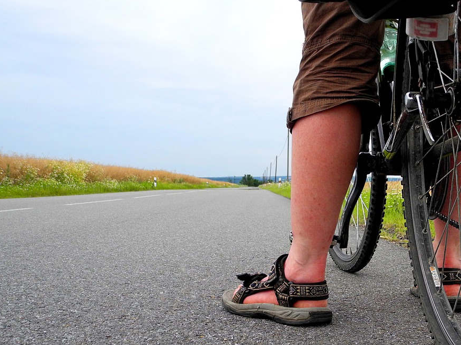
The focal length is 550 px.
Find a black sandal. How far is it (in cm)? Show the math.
Pixel: (283, 297)
Endpoints: (227, 290), (330, 309)
Span in pixels = sqrt((330 - 227)^2 + (309 - 290)^2) = 105 px
True span: about 20.8 cm
Depth = focal length * true span / span in pixels = 550 * 20.8 / 105 = 109.0 cm
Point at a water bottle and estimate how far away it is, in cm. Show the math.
Pixel: (389, 49)
Endpoints: (386, 78), (391, 19)
Span in pixels = sqrt((391 - 386)^2 + (78 - 19)^2) = 59 px
True span: about 12.9 cm
Depth = focal length * true span / span in pixels = 550 * 12.9 / 59 = 120.3 cm
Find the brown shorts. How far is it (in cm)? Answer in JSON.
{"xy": [358, 57], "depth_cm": 101.5}
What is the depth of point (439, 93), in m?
0.922
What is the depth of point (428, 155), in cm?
103.3
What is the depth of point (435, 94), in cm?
91.6
